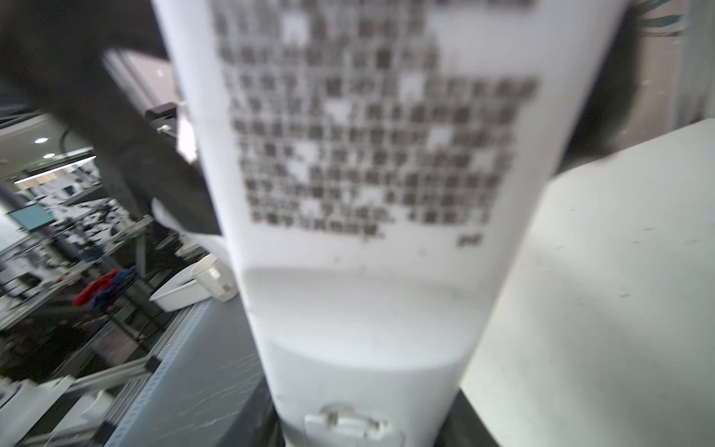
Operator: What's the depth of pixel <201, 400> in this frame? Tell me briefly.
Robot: The depth is 44 cm.
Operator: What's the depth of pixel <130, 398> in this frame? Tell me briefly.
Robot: The depth is 53 cm.
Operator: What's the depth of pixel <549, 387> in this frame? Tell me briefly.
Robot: The depth is 26 cm.
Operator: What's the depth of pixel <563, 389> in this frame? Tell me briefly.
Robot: The depth is 26 cm.
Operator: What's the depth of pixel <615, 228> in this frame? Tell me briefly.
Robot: The depth is 37 cm.
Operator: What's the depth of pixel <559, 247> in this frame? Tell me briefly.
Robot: The depth is 39 cm.
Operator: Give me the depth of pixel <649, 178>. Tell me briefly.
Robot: Its depth is about 42 cm.
